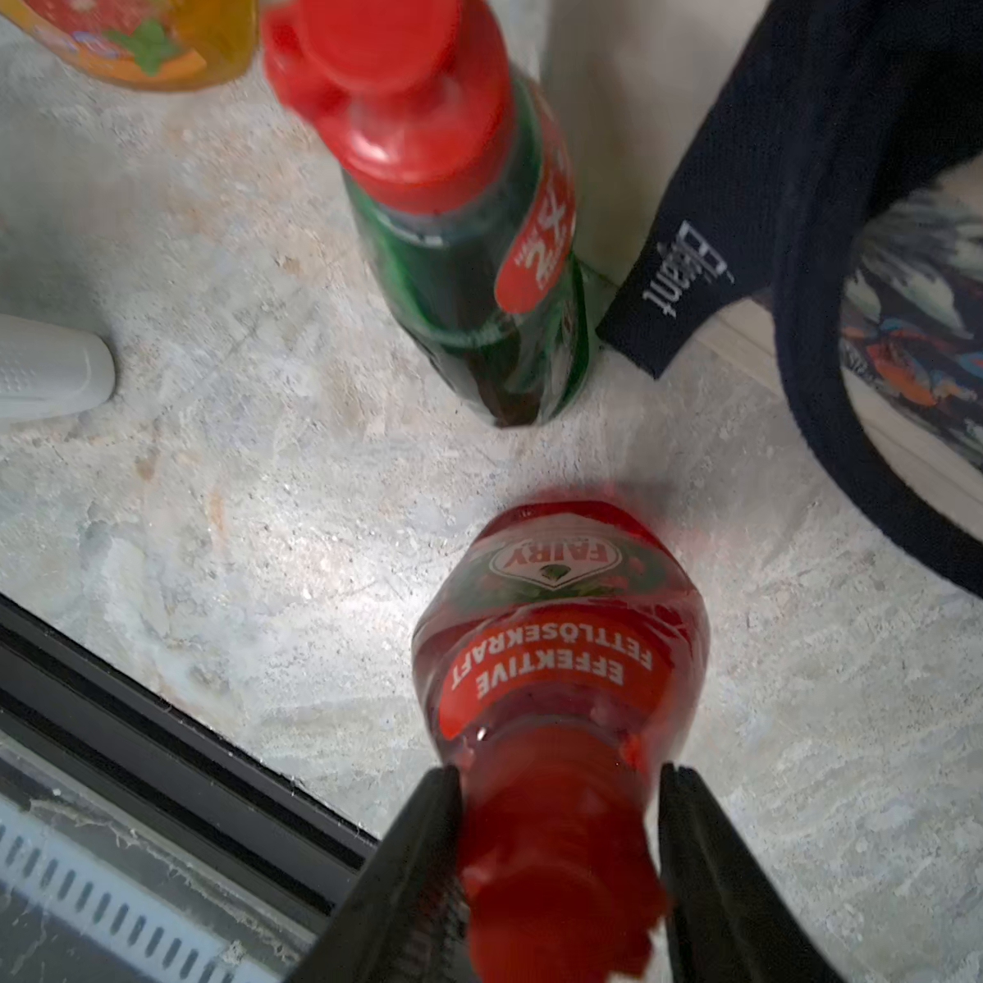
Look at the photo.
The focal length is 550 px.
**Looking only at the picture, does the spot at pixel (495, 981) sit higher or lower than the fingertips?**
lower

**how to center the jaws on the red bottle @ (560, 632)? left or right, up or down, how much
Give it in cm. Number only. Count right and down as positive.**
+0, -1

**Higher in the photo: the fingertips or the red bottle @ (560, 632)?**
the red bottle @ (560, 632)

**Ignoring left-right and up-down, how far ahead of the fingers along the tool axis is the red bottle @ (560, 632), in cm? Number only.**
3

